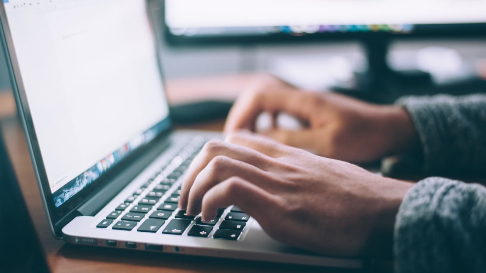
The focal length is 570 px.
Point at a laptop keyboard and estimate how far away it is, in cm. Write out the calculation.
Pixel: (166, 211)
Edges: (119, 205), (248, 215)
Apparent size = √((248 − 119)² + (215 − 205)²) = 129 px
Real size ≈ 9.5 cm
Depth = focal length × real size ÷ apparent size = 570 × 9.5 ÷ 129 = 42.0 cm
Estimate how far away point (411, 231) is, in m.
0.360
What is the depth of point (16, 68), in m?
0.387
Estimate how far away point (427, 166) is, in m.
0.525
